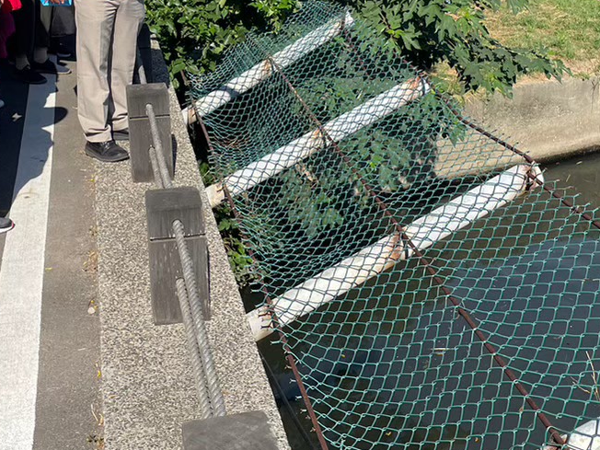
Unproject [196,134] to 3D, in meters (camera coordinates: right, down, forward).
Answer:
(-0.65, -0.56, 6.52)

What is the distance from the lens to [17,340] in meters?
3.89

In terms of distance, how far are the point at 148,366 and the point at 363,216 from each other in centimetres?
187

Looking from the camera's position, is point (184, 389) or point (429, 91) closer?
point (184, 389)

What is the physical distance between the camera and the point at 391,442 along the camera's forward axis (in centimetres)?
498

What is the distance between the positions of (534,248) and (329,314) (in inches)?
74.8

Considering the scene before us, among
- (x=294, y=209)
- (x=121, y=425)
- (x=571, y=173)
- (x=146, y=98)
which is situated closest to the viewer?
(x=121, y=425)

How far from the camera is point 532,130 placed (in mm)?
9160

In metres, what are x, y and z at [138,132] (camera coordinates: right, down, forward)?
(-0.70, -0.40, 4.53)

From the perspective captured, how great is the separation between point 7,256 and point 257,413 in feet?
8.75

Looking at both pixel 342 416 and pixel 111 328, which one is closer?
pixel 111 328

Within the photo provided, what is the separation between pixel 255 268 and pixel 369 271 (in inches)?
28.7

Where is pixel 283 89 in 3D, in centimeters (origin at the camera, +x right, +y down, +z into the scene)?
(-9, -73, 559)

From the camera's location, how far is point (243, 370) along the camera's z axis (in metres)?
3.28

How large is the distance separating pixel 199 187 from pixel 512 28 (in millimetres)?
6736

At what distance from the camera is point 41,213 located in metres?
4.94

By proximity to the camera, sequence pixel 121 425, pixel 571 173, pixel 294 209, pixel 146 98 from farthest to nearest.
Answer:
pixel 571 173 > pixel 294 209 > pixel 146 98 > pixel 121 425

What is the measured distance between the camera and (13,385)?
11.9 ft

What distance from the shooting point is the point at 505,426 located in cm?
529

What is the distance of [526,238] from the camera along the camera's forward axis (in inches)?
295

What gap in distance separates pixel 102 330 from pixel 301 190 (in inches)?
73.1

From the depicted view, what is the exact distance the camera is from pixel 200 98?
6.11 meters

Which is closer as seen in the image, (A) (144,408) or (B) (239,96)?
(A) (144,408)
